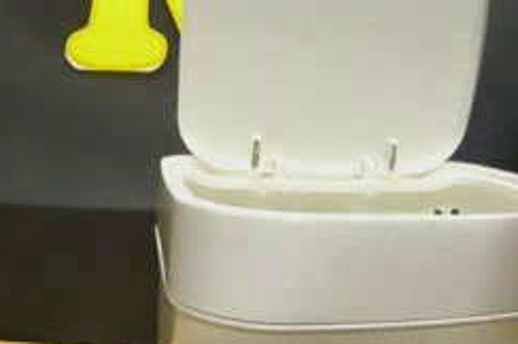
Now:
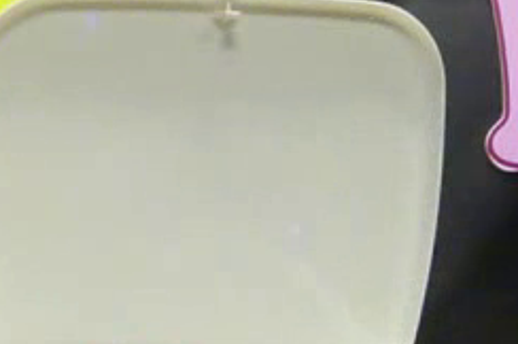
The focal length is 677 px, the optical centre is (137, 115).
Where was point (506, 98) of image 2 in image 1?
out of view
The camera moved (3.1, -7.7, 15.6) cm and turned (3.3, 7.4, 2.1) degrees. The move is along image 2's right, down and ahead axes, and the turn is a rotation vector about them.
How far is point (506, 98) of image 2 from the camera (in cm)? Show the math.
In image 1: out of view, so can't triangulate
Estimated depth ≈ 58.7 cm
